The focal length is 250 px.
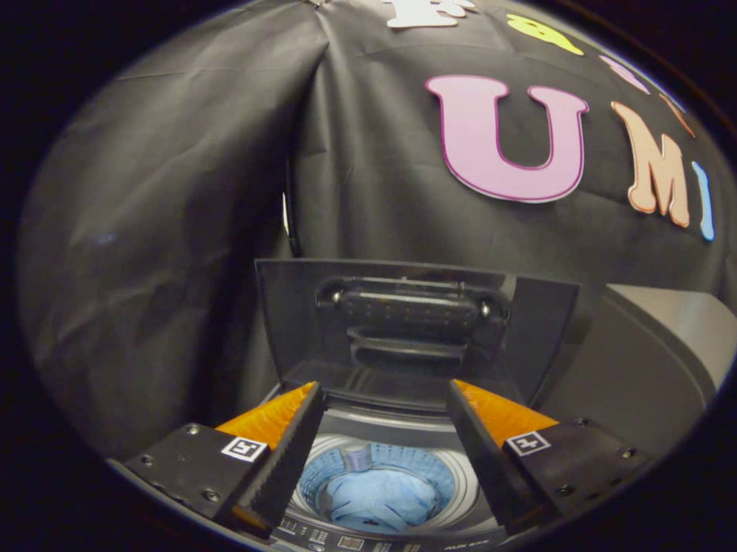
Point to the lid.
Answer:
(421, 326)

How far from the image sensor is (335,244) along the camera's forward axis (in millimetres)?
471

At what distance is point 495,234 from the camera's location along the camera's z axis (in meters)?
0.401

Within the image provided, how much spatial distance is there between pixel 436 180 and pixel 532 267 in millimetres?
255

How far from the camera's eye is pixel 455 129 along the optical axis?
34.5cm

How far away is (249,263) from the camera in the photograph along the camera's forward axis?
397 millimetres

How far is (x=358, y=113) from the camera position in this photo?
380mm

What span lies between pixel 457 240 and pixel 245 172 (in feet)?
1.251

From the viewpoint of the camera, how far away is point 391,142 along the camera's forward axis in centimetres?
39.4

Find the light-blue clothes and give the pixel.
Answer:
(383, 498)

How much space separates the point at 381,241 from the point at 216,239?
0.952ft

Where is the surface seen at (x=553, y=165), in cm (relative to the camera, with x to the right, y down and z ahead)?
(31.3, -22.8, 30.8)

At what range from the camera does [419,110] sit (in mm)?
352

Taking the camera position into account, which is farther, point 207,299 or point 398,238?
point 398,238

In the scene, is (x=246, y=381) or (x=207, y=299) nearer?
(x=207, y=299)

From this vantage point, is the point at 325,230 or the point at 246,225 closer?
the point at 246,225

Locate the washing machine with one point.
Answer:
(383, 448)

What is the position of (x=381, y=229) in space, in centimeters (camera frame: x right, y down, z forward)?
(2.4, -9.9, 45.9)

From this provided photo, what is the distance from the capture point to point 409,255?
46.4cm

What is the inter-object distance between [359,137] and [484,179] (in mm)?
240
